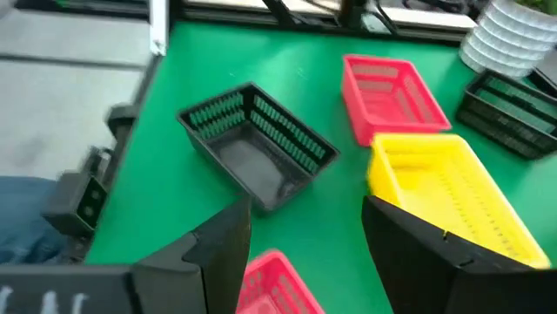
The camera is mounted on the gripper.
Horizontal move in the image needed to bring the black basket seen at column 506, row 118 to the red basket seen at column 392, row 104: left.
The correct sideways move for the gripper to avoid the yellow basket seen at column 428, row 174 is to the left.
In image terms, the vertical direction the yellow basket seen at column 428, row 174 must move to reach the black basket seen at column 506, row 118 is up.
